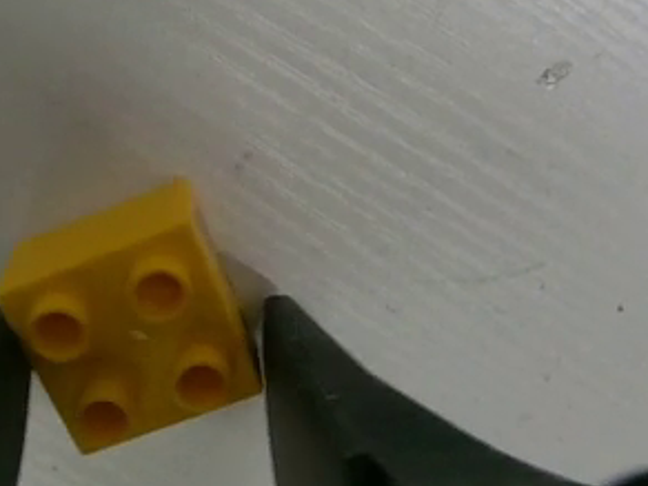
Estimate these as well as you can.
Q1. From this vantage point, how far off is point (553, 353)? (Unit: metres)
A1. 0.165 metres

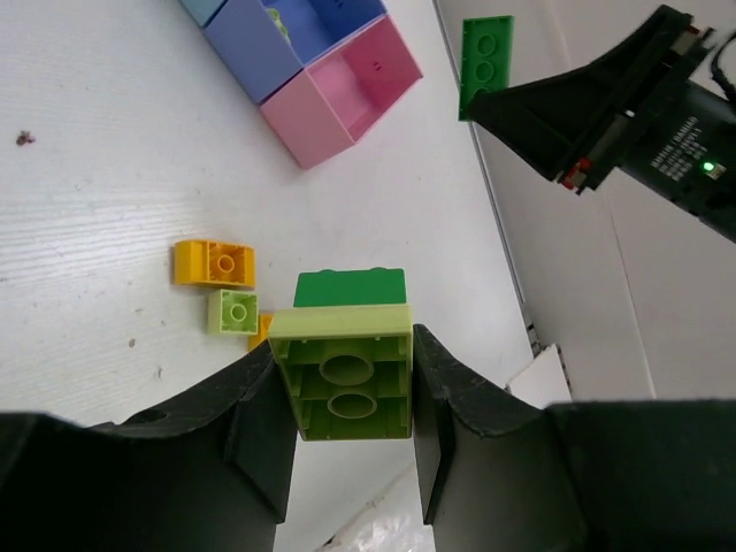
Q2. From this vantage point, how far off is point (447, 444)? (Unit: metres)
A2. 0.065 metres

